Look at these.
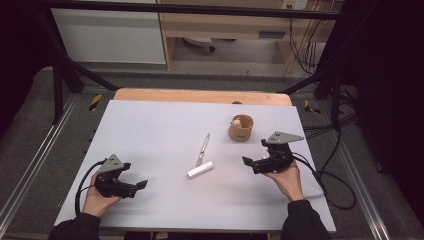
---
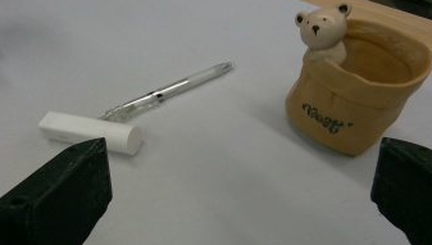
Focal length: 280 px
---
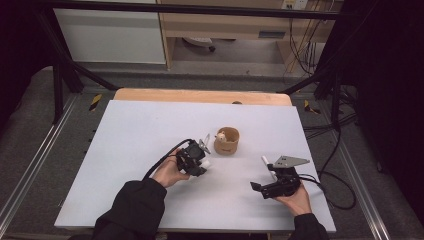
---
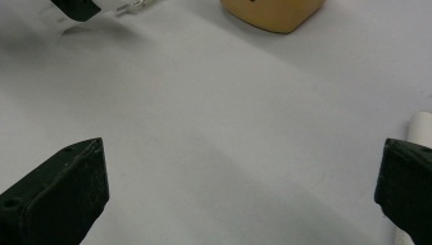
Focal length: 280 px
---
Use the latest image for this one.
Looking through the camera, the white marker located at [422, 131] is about 13 cm away.
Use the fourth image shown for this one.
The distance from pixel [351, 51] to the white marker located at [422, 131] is 7 cm.
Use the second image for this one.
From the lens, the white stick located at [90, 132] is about 23 cm away.
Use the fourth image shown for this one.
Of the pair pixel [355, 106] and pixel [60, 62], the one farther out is pixel [60, 62].
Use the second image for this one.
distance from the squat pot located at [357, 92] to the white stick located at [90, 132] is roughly 20 cm
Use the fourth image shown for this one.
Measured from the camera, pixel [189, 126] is 17 cm away.
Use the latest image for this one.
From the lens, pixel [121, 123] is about 17 cm away.
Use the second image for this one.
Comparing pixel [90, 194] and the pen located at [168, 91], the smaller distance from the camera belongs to pixel [90, 194].
